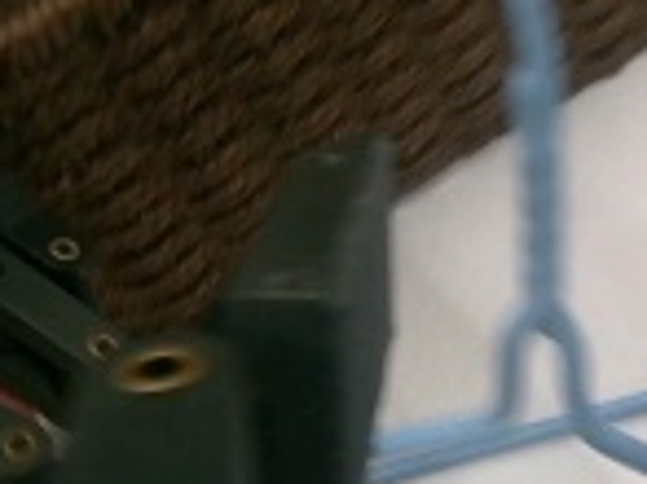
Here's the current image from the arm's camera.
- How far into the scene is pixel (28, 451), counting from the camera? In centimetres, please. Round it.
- 17 cm.
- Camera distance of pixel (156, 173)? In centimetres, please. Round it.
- 27 cm.
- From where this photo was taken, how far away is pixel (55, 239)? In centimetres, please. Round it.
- 19 cm.
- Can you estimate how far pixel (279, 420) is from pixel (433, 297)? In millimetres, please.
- 214 mm.
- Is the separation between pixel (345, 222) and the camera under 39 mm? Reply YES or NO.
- NO.
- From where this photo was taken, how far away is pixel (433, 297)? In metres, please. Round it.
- 0.29 m.
